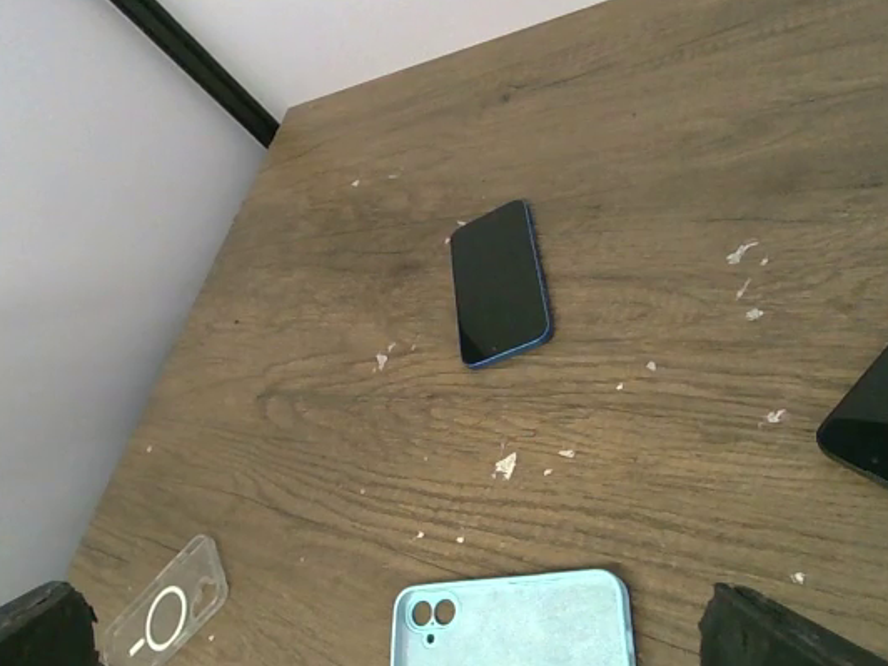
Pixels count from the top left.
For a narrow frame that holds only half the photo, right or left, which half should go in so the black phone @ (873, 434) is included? right
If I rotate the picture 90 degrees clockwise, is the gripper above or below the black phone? above
